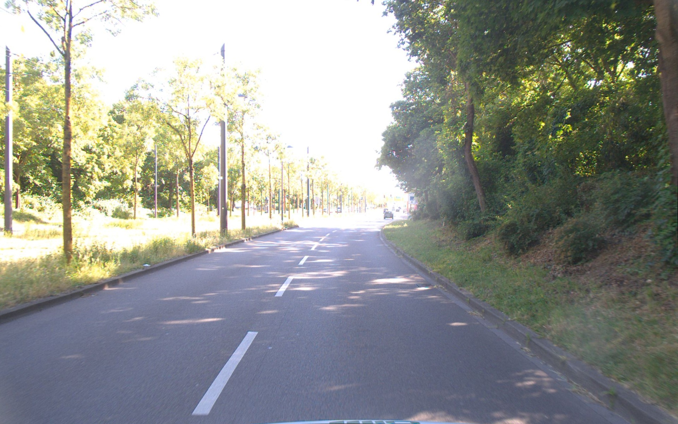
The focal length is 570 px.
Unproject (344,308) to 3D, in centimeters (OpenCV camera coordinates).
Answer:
(0, 150, 897)

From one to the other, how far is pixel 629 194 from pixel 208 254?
506 inches

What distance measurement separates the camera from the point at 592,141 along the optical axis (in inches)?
824

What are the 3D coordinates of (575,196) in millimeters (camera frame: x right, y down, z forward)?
(5626, -280, 13918)

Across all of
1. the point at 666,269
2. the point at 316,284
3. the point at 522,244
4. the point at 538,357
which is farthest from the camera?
the point at 522,244

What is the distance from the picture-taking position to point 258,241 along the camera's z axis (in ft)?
85.7

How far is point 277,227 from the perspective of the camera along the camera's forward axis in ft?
125

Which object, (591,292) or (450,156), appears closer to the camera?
(591,292)

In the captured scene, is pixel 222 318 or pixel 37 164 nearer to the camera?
pixel 222 318

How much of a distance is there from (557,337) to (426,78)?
13.9m

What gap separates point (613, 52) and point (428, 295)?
5036mm

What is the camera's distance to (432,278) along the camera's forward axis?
13.4m

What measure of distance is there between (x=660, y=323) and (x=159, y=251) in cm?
1273

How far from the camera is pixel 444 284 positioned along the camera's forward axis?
11986 mm

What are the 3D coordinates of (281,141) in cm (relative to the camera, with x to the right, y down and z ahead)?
(-462, -471, 4181)

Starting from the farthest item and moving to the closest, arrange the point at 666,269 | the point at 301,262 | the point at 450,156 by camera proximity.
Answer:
the point at 450,156
the point at 301,262
the point at 666,269

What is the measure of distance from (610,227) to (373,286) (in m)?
4.73

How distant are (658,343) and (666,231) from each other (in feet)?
8.86

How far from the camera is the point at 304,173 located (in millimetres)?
60265

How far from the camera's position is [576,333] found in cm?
628

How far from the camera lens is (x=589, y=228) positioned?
9928 mm

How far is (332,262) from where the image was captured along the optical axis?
17.1 metres

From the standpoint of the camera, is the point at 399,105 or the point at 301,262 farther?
the point at 399,105
